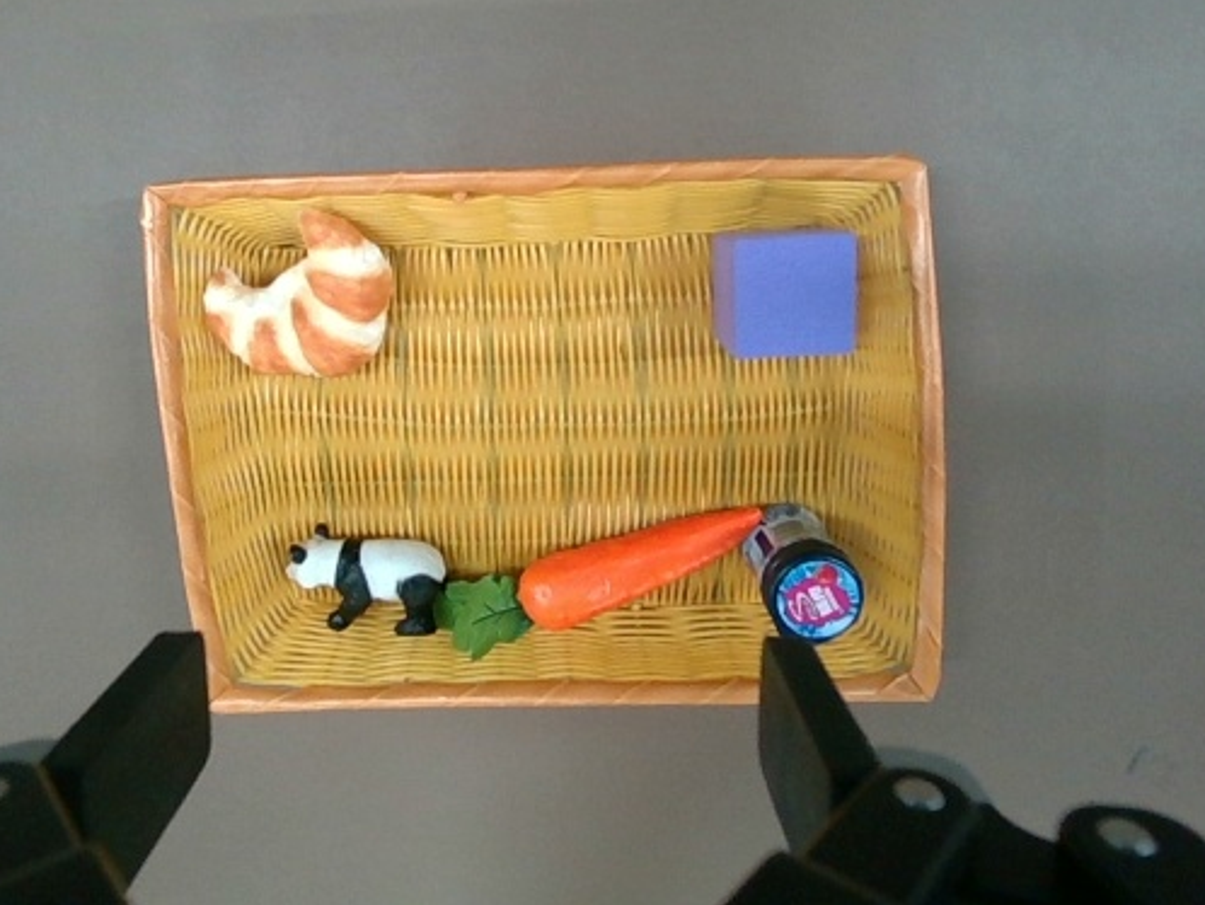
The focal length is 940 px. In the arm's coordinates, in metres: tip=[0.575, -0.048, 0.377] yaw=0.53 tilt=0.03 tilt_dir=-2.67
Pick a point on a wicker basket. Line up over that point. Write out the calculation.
Wicker basket: at (552, 400)
Going straight down, the gripper lands at: (545, 389)
Error right in the picture ≈ 0.004 m
Error up in the picture ≈ -0.007 m
Picture right, in the arm's axes = (cos(yaw), sin(yaw)) = (cos(0.53), sin(0.53)) = (0.863, 0.506)
Picture up, in the arm's axes = (-sin(yaw), cos(yaw)) = (-0.506, 0.863)
Move = error right × picture right + error up × picture up = 0.004 × (0.863, 0.506) + (-0.007) × (-0.506, 0.863) = (0.007, -0.004) m
Goal = tip + move = (0.575, -0.048) + (0.007, -0.004) = (0.582, -0.052) m
Length of the move = √(0.007² + (-0.004)²) = 0.008 m
Lined up before moving (within 0.02 m)? 0.008 < 0.02, so yes
